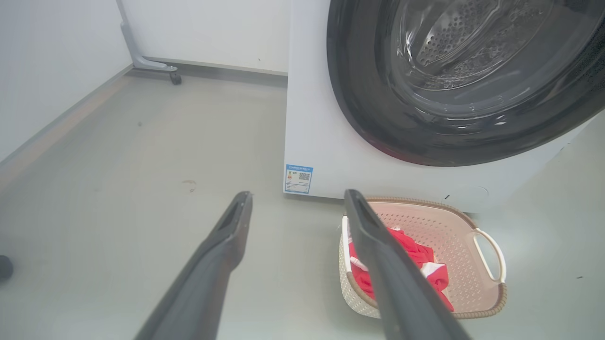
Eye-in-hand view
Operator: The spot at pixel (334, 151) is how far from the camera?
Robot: 51.4 cm.
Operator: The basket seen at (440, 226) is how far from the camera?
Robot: 53.8 cm.
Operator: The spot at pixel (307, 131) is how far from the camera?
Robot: 47.9 cm.
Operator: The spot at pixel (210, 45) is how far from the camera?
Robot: 97.2 cm.
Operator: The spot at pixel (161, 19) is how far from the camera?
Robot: 90.2 cm.
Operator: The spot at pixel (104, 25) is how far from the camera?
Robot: 83.5 cm.
